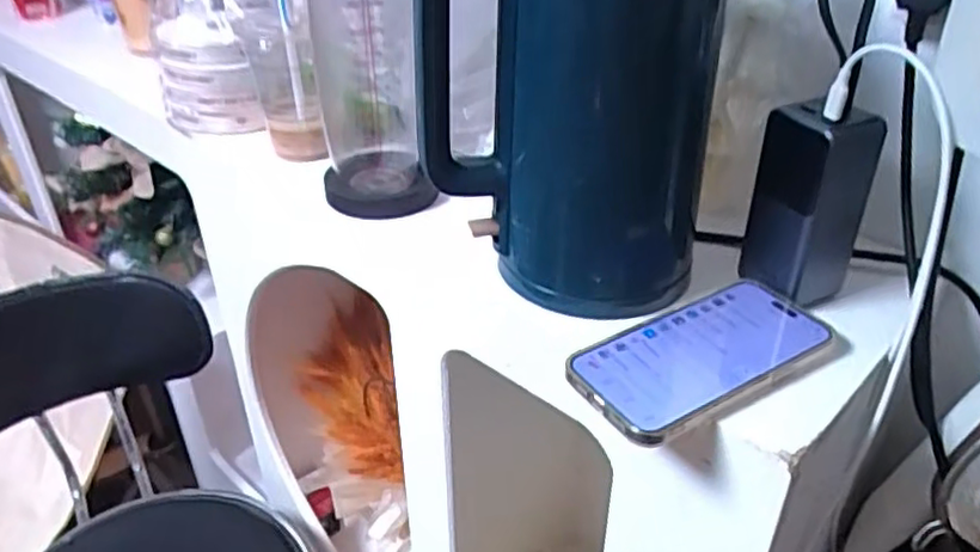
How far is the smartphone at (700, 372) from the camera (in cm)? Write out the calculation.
Edge pixels: (597, 409), (799, 308)
Physical size across the view ≈ 13.8 cm
Apparent size = √((799 - 597)² + (409 - 308)²) = 226 px
Focal length ≈ 760 px
Depth = focal length · physical size / apparent size = 760 · 13.8 / 226 = 46.4 cm
